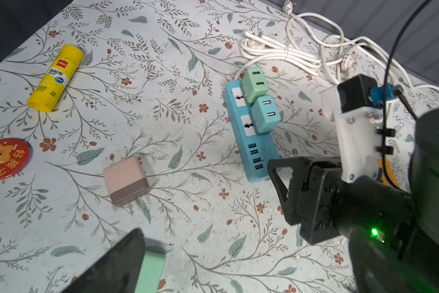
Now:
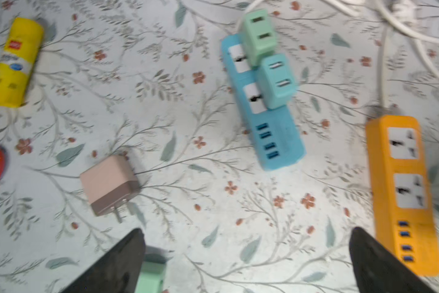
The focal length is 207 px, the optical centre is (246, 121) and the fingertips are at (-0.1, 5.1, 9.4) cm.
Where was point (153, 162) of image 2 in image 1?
[161, 168]
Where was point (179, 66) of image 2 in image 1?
[189, 98]
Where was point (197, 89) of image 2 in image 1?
[201, 116]
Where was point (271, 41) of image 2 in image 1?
[264, 87]
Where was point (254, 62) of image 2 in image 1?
[251, 100]
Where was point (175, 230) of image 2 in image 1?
[175, 226]
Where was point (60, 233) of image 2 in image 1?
[70, 223]
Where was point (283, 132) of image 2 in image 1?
[267, 151]
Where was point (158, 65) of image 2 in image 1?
[173, 95]
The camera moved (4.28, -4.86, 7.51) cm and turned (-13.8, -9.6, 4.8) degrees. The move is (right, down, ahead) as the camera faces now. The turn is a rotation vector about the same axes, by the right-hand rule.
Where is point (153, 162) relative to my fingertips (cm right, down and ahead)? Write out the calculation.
Same point in image 1: (161, 168)
Lens distortion: small
With the camera's turn undone = (161, 168) rotated by (13.8, 9.6, -4.8) degrees = (203, 121)
Shift in x = 203 - 153 = 50 px
Pixels from centre = 203 - 246 = -43 px
Depth = (focal length * move right - pixels from centre * move ahead) / shift = (207 * 4.28 - (-43) * 7.51) / 50 = (885.96 - (-322.93)) / 50 = 1208.89 / 50 = 24.2 cm
Right of the camera: about -10.9 cm
Down from the camera: about 4.5 cm
Offset = (right, down, depth) - fingertips = (-10.9, 4.5, 24.2) - (-0.1, 5.1, 9.4) = (-10.8, -0.6, 14.8) cm
Between the fingers? no
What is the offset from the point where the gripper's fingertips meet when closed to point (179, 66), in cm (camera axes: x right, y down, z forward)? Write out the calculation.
Same point in image 1: (189, 98)
Lens distortion: small
With the camera's turn undone = (189, 98) rotated by (13.8, 9.6, -4.8) degrees = (219, 50)
Shift in x = 219 - 179 = 40 px
Pixels from centre = 219 - 246 = -27 px
Depth = (focal length * move right - pixels from centre * move ahead) / shift = (207 * 4.28 - (-27) * 7.51) / 40 = (885.96 - (-202.77)) / 40 = 1088.73 / 40 = 27.2 cm
Right of the camera: about -8.8 cm
Down from the camera: about -6.8 cm
Offset = (right, down, depth) - fingertips = (-8.8, -6.8, 27.2) - (-0.1, 5.1, 9.4) = (-8.7, -11.9, 17.8) cm
Between the fingers? no
